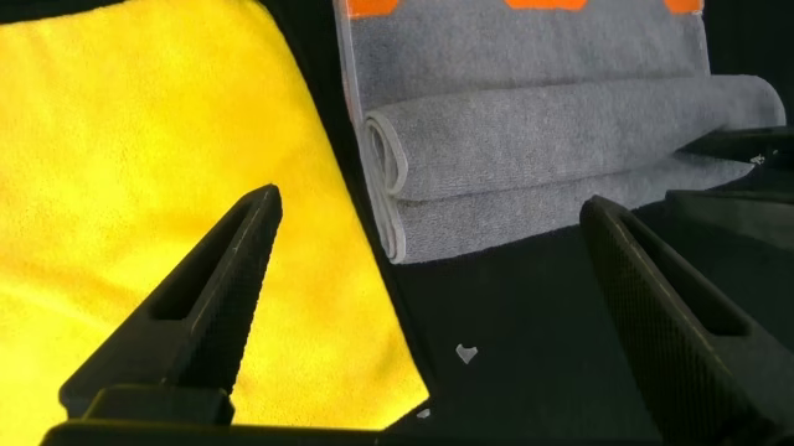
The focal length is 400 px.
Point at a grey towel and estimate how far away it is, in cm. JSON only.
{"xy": [480, 141], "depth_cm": 23.1}
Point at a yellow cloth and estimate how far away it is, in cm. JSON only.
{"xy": [158, 115], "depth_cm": 20.8}
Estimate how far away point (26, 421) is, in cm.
18.5
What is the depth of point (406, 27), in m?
0.250
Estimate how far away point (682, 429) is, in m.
0.077
